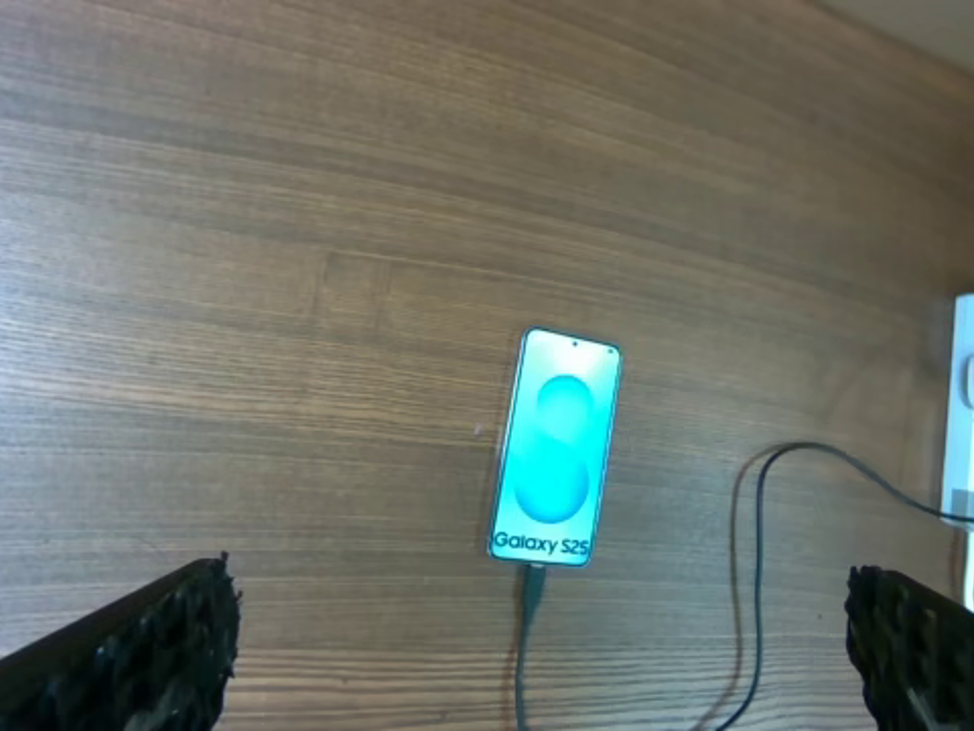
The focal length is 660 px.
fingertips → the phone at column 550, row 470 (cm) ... 32
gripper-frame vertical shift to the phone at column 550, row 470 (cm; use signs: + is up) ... -17
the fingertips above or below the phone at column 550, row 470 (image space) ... below
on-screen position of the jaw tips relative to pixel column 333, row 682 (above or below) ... above
